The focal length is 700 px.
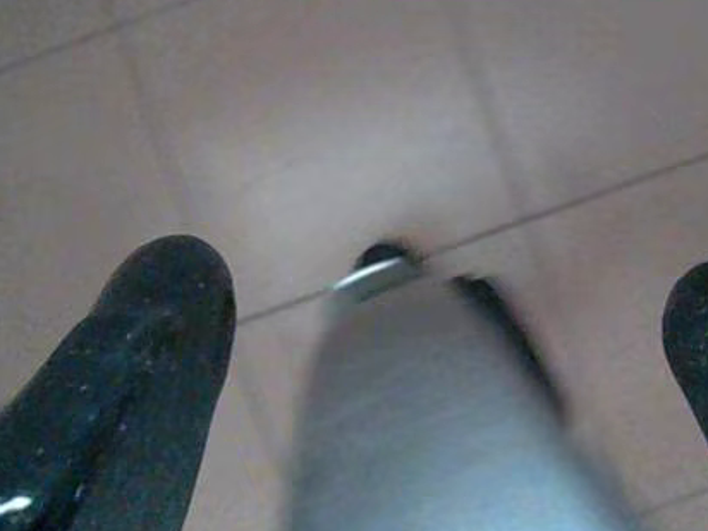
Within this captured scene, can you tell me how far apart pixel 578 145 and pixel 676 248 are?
130mm

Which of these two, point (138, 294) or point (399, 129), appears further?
point (399, 129)

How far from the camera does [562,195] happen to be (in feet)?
2.05

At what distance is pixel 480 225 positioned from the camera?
639mm

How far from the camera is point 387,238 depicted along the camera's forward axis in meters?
0.65

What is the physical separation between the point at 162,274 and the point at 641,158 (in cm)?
60.3

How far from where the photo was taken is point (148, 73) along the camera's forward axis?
0.66 metres

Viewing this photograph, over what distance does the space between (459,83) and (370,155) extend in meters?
0.10

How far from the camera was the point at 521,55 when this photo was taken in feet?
2.03

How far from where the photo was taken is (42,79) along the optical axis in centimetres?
67.0

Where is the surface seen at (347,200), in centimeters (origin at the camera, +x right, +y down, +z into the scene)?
(-0.5, -6.1, 65.1)

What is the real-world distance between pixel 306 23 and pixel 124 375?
0.61m

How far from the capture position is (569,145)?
0.62 m

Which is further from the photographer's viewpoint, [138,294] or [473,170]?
[473,170]

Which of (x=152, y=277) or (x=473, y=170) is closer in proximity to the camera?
(x=152, y=277)

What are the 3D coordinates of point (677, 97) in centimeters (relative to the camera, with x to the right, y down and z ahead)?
(29.1, -15.1, 60.4)

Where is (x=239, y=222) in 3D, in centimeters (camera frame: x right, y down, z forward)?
(-10.6, -4.1, 66.6)

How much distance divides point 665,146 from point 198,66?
1.421 feet

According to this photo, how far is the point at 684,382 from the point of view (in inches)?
3.75

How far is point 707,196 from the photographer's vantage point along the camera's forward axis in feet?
2.01
